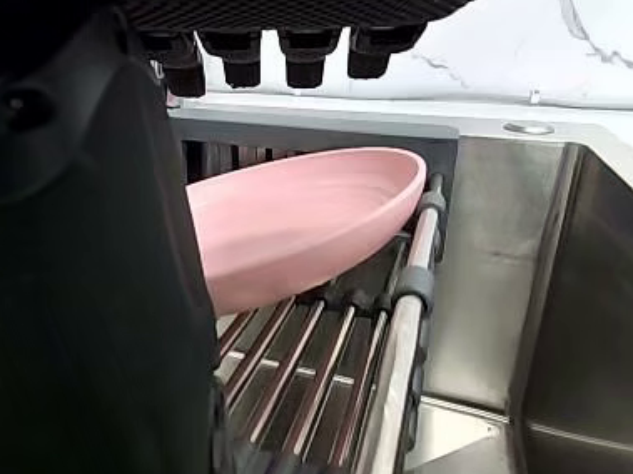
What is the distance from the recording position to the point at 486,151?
32.1cm

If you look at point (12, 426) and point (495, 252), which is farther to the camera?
point (495, 252)

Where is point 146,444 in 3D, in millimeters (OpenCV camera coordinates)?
(-22, 27, 67)

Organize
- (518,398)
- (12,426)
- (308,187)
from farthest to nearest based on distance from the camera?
(518,398) → (308,187) → (12,426)

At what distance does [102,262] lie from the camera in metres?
0.05

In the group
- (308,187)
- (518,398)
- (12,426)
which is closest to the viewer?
(12,426)

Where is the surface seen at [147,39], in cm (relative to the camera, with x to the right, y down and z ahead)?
(-2.7, -3.1, 7.5)

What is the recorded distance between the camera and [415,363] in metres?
0.16

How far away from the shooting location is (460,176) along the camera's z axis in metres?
0.33

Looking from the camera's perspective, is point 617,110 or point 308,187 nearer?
point 308,187

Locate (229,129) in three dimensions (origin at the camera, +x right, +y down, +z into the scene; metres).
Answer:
(-0.063, -0.078, 0.355)

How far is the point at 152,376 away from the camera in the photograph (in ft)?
0.21

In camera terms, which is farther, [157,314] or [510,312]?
[510,312]

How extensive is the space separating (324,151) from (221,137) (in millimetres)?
82

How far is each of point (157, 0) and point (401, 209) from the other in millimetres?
155

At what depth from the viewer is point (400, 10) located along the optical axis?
0.07m

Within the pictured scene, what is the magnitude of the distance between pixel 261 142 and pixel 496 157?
154mm

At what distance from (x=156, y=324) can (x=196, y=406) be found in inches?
0.69

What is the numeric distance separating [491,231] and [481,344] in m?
0.08

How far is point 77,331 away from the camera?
0.182 feet

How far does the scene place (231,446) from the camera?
0.10 m

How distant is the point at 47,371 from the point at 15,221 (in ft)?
0.06

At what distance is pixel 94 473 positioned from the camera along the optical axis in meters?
0.07
